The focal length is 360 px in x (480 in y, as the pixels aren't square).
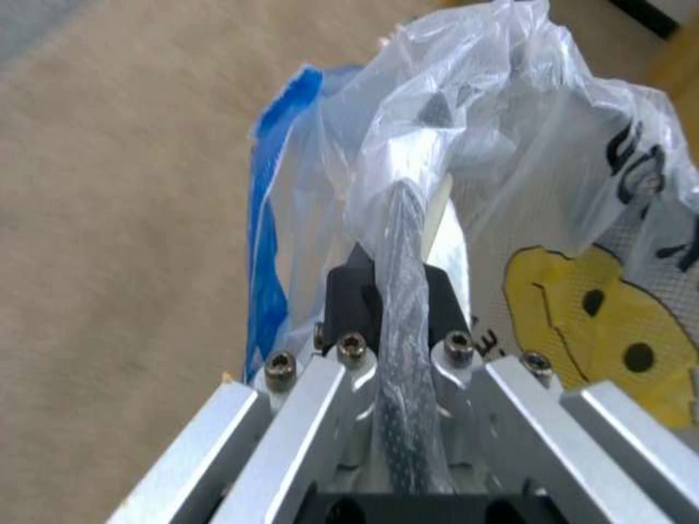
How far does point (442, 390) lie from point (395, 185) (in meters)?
0.051

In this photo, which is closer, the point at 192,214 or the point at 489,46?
the point at 489,46

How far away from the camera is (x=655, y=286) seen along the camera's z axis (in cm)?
18.6

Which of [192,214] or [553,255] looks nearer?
[553,255]

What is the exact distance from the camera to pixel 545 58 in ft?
0.505

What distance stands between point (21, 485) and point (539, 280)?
0.476 metres

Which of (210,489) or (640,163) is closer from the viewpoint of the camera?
(210,489)

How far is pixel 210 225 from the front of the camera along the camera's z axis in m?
0.489

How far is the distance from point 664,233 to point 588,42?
1.110 m

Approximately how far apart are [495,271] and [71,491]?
0.421 metres

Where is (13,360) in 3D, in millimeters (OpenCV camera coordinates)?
(-362, 76, 370)

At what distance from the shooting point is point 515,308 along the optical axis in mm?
222

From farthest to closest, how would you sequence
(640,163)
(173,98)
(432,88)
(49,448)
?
(173,98) > (49,448) > (640,163) > (432,88)

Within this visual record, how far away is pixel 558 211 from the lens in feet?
0.633

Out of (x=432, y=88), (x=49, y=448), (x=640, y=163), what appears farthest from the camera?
(x=49, y=448)

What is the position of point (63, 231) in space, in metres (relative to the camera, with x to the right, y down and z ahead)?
(-0.359, -0.032, 0.432)

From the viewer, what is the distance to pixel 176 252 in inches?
18.17

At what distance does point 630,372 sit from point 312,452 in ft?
0.687

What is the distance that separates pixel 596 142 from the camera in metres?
0.172

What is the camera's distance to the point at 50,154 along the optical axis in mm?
462

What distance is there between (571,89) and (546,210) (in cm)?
5.1

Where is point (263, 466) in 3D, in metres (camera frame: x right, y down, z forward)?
(-0.016, 0.028, 0.065)

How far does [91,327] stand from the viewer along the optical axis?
402 mm
